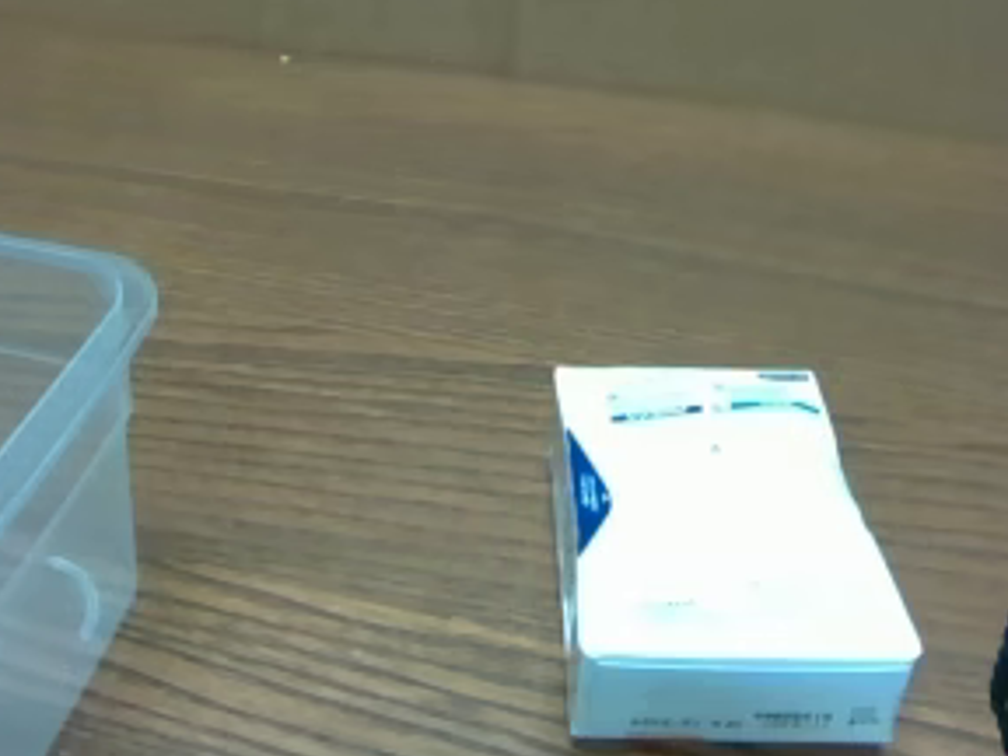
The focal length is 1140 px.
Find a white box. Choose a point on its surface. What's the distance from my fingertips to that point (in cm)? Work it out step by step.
Where the fingertips would meet: at (439, 643), depth ≈ 9.5 cm
White box: at (729, 554), depth ≈ 28.6 cm
Ahead = object depth - fingertip depth = 28.6 - 9.5 = 19.1 cm
Right of the fingertips ≈ 7.3 cm
Down from the fingertips ≈ 4.8 cm
Total distance = √(ahead² + right² + down²) = √(19.1² + 7.3² + 4.8²) = 21.0 cm
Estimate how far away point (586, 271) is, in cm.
46.6
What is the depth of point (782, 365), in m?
0.42
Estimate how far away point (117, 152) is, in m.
0.54
